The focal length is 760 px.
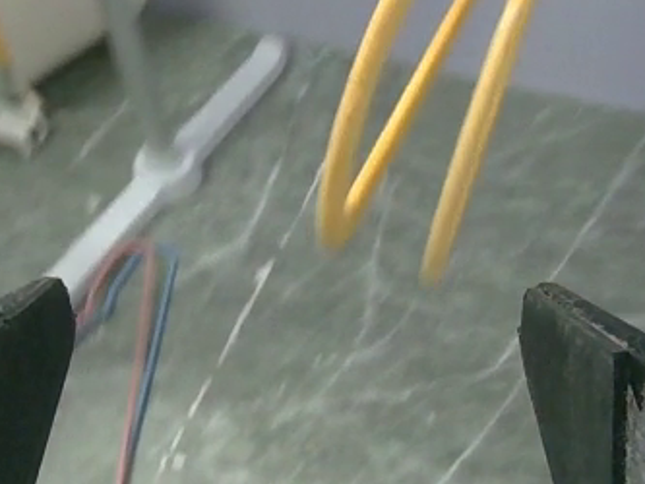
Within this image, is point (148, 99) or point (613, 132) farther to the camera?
point (613, 132)

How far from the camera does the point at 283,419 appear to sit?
1.799ft

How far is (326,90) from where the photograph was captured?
75.1 cm

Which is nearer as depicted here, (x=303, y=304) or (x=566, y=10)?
(x=303, y=304)

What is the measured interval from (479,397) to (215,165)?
31.6cm

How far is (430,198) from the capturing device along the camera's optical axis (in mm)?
660

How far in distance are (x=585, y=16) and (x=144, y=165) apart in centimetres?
41.2

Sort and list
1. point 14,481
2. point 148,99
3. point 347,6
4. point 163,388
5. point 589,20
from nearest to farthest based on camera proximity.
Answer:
point 14,481
point 163,388
point 148,99
point 589,20
point 347,6

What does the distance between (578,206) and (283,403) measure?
298mm

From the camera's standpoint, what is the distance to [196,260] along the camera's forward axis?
2.091 feet

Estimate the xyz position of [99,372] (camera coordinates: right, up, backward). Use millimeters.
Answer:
(-168, -98, -580)

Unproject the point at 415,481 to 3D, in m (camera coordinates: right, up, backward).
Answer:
(0.062, -0.159, -0.516)

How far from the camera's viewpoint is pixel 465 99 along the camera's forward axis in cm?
73.0

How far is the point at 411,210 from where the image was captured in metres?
0.65

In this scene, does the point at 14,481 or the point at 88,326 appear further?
the point at 88,326

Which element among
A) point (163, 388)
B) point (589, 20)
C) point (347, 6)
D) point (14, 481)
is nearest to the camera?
point (14, 481)

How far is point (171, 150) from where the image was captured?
0.66 m

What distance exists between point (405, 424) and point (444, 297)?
0.362 feet

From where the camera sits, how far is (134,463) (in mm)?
537

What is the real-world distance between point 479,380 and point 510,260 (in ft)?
0.36

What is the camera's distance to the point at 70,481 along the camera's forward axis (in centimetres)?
53.2

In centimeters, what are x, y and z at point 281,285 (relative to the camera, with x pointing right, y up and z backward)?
(-3.3, -3.4, -61.7)

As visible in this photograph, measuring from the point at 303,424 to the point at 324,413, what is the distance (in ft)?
0.06
